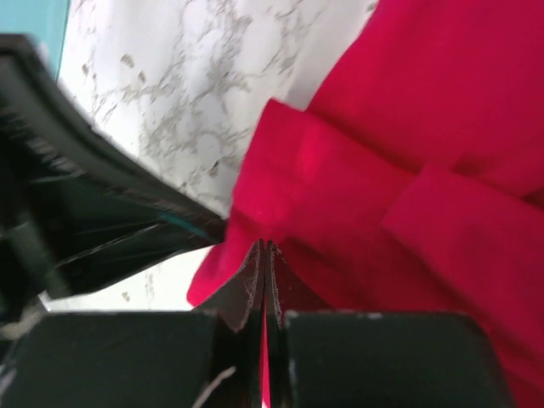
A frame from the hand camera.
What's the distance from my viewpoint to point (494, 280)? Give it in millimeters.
About 102 millimeters from the camera.
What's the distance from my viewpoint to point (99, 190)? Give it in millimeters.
About 131 millimeters from the camera.
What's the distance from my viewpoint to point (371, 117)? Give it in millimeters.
About 130 millimeters from the camera.
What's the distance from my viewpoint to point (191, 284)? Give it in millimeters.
About 184 millimeters from the camera.
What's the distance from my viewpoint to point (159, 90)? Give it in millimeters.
About 219 millimeters from the camera.
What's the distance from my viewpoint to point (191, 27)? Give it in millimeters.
About 195 millimeters from the camera.
